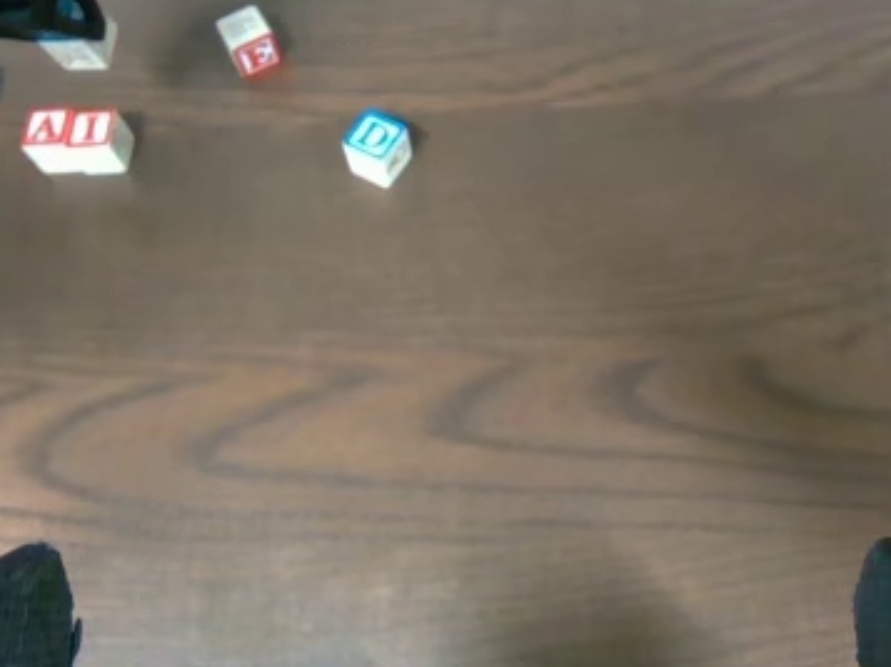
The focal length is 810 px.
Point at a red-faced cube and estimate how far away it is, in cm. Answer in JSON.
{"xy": [245, 28], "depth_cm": 54.0}
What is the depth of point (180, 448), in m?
0.452
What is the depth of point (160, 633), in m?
0.412
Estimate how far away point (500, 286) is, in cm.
47.7
